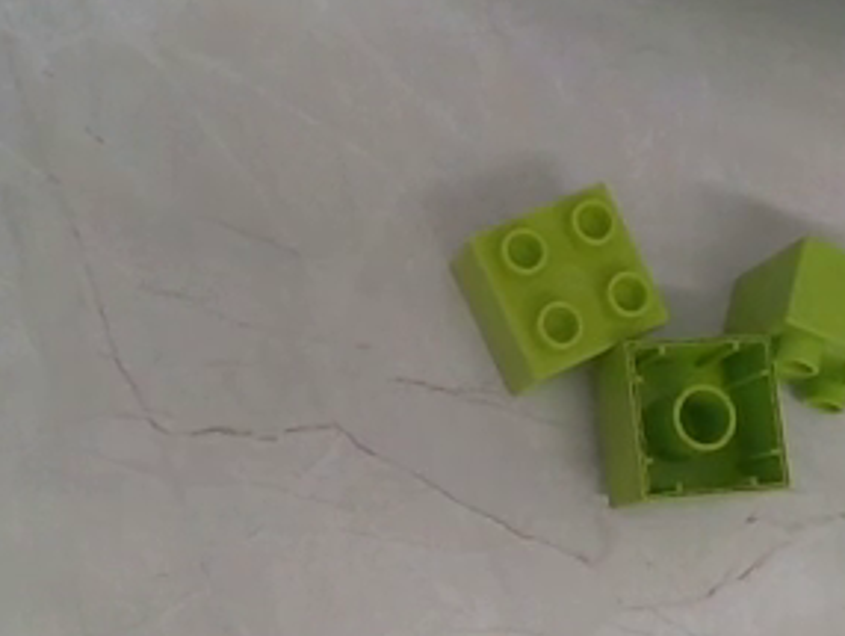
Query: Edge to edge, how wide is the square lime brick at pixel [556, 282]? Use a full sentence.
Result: Edge to edge, the square lime brick at pixel [556, 282] spans 1.4 inches.
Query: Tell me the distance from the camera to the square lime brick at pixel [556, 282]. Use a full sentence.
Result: Judging by eye, the square lime brick at pixel [556, 282] is 9.1 inches from the camera.
